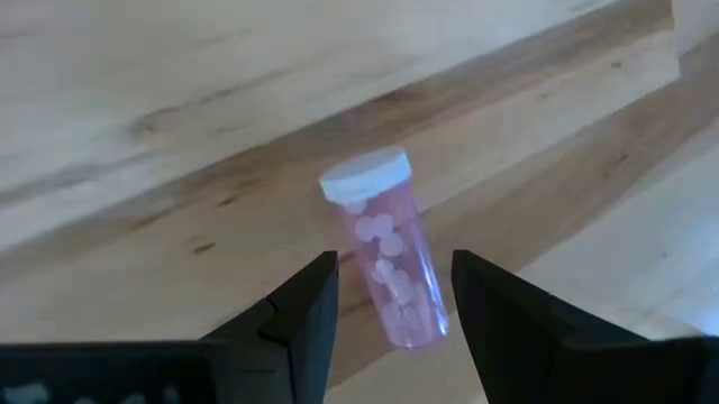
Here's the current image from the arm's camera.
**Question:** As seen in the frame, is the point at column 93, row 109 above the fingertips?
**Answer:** yes

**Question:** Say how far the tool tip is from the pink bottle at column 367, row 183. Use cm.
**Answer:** 2.6

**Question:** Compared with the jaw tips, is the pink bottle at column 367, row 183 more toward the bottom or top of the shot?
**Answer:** top

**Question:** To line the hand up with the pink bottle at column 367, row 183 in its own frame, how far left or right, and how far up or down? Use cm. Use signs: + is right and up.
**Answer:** [-1.0, 2.3]

